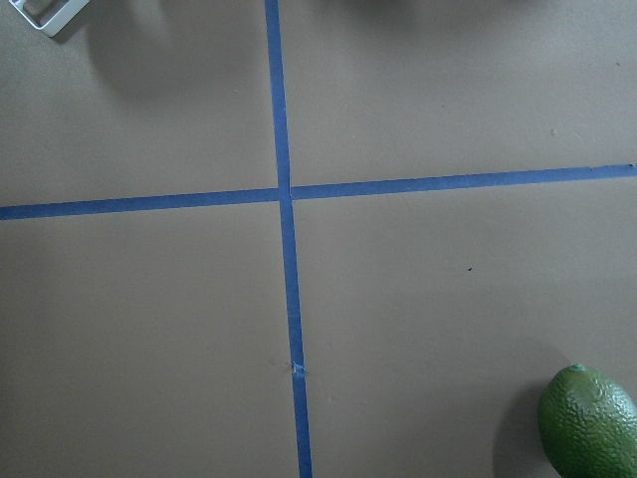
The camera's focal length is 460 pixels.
Input: How far from the camera would you say the surface at <462, 310> is?
Options: 0.355 metres | 0.716 metres
Output: 0.355 metres
Input: Work out how far the surface at <535, 331> is from the camera's viewpoint.
Options: 0.357 metres | 0.756 metres | 3.386 metres | 1.600 metres
Output: 0.357 metres
Input: How far into the scene is the surface at <447, 147>, counting from the camera?
Options: 0.501 metres | 0.351 metres | 0.714 metres
Output: 0.351 metres
Input: Find the depth of the surface at <538, 53>.
Options: 0.233 metres | 0.350 metres
Output: 0.350 metres
Input: What's the z-distance of the surface at <156, 329> from the camera?
Options: 0.350 metres | 0.493 metres
Output: 0.350 metres
Input: What's the distance to the surface at <118, 97> from the camera position?
Options: 0.217 metres | 0.344 metres
Output: 0.344 metres
